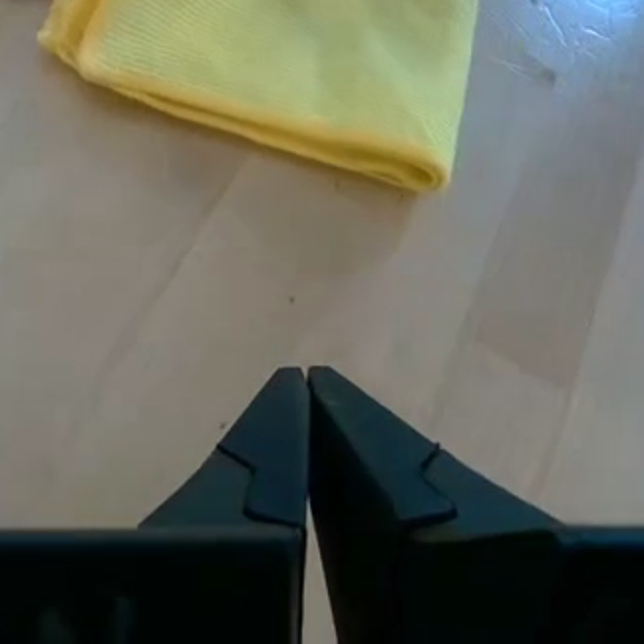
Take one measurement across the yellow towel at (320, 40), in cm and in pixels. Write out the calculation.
Actual size ≈ 15.3 cm
Endpoints: (55, 3), (468, 62)
Size in pixels = sqrt((468 - 55)^2 + (62 - 3)^2) = 417 px
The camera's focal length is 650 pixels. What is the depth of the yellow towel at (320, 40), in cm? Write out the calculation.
Depth = focal length * actual size / size in pixels = 650 * 15.3 / 417 = 23.8 cm
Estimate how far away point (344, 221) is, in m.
0.227
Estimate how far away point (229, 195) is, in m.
0.219
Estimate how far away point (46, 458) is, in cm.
18.1
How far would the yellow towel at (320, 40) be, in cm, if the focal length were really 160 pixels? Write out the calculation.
Depth = focal length * actual size / size in pixels = 160 * 15.3 / 417 = 5.9 cm
